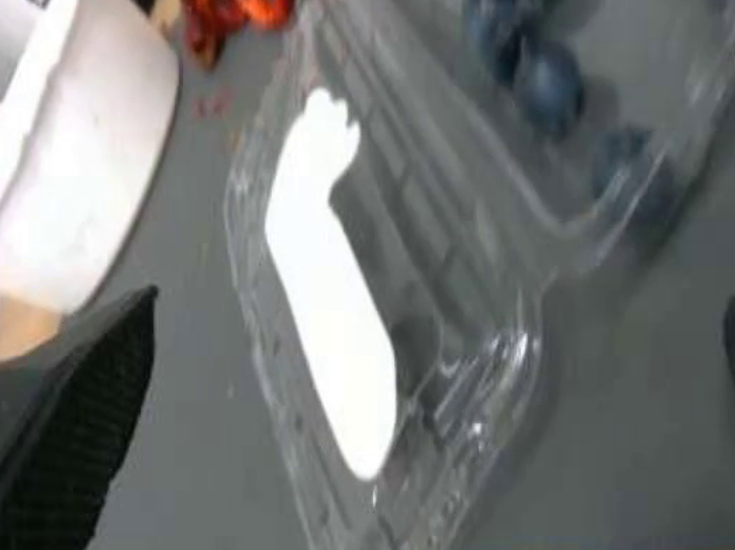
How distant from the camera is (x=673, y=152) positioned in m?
0.17

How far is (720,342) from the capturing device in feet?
0.49

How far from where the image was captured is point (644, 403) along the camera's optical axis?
158 millimetres

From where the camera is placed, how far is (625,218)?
0.564 feet

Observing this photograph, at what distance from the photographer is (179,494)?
1.049 feet

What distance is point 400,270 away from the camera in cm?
19.6

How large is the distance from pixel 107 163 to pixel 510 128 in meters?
0.35

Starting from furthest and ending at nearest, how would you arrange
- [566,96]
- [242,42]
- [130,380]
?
1. [242,42]
2. [566,96]
3. [130,380]

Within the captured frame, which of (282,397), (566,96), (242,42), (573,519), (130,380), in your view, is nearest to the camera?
(130,380)

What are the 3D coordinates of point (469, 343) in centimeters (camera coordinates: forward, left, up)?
(16.9, -2.6, -1.3)

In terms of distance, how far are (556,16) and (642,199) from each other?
7.2cm

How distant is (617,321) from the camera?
17.1cm

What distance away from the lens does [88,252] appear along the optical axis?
1.641 ft

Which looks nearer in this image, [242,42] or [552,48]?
[552,48]

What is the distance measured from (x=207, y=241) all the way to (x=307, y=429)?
0.17 m

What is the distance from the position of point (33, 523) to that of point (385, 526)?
0.400ft

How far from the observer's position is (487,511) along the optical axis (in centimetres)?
18.2

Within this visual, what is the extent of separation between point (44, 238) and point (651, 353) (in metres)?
0.43

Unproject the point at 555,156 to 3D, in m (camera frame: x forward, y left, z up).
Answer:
(0.206, -0.057, 0.027)

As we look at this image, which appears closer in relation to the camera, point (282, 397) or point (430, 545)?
point (430, 545)

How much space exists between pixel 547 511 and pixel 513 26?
0.12 m

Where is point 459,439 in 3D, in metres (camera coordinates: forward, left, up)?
(0.167, -0.023, -0.030)
